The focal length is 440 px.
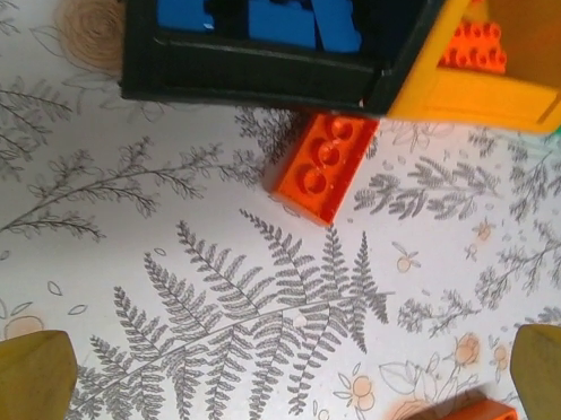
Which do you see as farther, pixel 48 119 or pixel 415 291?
pixel 415 291

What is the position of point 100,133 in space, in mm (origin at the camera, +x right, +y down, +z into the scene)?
(-77, -33, 186)

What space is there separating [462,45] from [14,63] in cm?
22.4

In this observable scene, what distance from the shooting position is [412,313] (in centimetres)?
24.2

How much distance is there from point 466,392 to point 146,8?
252 millimetres

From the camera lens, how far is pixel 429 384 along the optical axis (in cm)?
24.2

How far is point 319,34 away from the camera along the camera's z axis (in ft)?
0.638

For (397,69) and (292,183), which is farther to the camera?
(292,183)

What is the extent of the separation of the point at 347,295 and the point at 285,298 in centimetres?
3.5

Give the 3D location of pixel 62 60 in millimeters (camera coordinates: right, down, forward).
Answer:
(-92, -63, 182)

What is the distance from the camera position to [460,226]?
0.857 feet

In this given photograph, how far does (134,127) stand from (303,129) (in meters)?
0.083

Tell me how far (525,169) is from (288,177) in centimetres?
17.8

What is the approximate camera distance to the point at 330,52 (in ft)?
0.641

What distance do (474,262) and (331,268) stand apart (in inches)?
3.83

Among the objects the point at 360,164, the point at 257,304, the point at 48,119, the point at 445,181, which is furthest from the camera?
the point at 445,181

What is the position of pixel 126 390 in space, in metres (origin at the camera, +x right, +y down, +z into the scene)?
(-0.063, 0.073, 0.183)

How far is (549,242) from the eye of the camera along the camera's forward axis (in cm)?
29.0

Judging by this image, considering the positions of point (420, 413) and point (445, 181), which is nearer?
point (420, 413)

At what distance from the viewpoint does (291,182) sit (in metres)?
0.209

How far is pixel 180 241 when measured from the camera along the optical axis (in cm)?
19.6

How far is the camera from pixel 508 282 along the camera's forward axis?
272 millimetres

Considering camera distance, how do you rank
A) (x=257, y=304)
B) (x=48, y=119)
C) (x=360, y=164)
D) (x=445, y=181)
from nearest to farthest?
(x=48, y=119) → (x=257, y=304) → (x=360, y=164) → (x=445, y=181)
